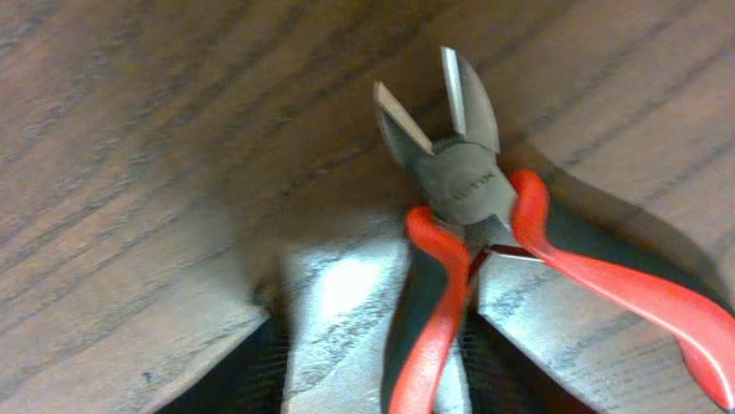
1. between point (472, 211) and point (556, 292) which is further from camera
point (556, 292)
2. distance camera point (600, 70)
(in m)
0.068
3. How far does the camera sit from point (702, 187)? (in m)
0.078
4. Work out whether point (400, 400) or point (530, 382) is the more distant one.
point (400, 400)
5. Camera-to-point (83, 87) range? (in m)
0.072
